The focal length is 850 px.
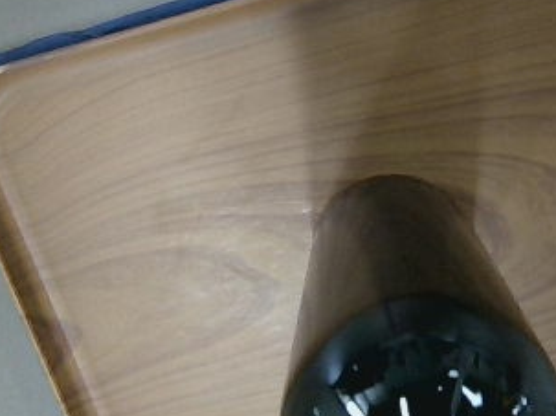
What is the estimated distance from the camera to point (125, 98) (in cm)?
34.6

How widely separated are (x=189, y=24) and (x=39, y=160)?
8.3 centimetres

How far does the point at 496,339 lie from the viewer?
196 mm

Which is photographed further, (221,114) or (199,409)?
(199,409)

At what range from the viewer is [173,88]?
0.344 meters

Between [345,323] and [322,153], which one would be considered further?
[322,153]

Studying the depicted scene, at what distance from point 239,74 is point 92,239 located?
0.304ft

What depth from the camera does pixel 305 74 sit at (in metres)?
0.339

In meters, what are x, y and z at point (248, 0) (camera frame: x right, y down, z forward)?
(-0.011, -0.079, 0.331)

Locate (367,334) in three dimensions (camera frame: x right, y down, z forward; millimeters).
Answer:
(22, 30, 203)

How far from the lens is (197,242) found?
36.1 centimetres

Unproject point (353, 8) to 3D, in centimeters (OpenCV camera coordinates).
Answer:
(2.9, -7.8, 33.0)

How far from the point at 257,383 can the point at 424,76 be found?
15.3cm

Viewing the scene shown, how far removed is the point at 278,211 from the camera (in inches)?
13.98

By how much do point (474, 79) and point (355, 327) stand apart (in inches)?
6.32

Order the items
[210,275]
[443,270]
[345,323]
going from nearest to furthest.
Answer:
[345,323], [443,270], [210,275]

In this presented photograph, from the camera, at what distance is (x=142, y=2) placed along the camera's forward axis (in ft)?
1.103

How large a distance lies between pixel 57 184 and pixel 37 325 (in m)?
0.064

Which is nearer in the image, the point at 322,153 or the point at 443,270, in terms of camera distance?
the point at 443,270

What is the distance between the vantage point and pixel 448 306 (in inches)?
8.10

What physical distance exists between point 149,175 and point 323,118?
2.94 inches

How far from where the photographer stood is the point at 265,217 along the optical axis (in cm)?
35.6

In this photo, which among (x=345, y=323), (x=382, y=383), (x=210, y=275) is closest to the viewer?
(x=382, y=383)
